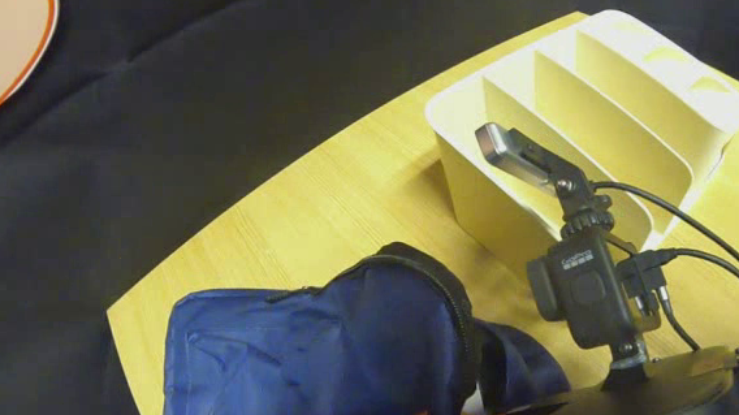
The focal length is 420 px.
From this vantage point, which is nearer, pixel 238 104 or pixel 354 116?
pixel 238 104

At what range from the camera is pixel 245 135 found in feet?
1.829

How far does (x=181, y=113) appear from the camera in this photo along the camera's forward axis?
1.528 feet

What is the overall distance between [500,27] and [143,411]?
923 millimetres

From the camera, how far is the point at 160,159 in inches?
19.52

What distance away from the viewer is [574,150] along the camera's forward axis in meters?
0.338

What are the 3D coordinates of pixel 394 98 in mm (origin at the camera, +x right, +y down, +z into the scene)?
(38, -212, 686)

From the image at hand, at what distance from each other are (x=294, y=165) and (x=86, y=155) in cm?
32.9

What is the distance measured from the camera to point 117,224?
0.518 metres

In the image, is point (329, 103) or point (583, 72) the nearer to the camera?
point (583, 72)

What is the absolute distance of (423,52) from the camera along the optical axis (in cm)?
62.5

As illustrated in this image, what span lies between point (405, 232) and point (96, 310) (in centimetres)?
54.3

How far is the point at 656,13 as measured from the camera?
2.139 feet

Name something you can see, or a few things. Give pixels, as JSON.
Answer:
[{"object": "schoolbag", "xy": [277, 405]}]

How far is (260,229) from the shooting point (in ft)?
1.975

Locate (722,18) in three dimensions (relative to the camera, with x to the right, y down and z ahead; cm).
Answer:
(69.6, -49.2, 54.3)

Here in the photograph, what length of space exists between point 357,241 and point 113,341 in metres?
0.500

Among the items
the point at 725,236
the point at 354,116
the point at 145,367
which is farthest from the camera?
the point at 354,116
